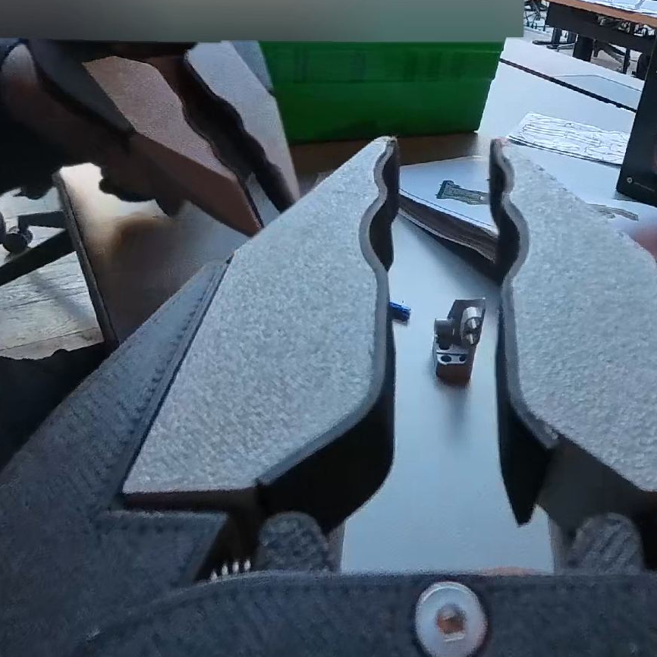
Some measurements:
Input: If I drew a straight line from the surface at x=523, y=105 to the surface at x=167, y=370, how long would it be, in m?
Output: 0.637 m
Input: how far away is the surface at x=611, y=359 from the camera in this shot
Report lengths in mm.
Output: 76 mm
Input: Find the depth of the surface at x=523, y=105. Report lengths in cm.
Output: 62.0 cm
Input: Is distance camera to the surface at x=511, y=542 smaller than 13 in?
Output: Yes
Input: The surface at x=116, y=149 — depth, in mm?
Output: 301 mm
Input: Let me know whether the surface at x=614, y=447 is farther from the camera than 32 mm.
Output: Yes
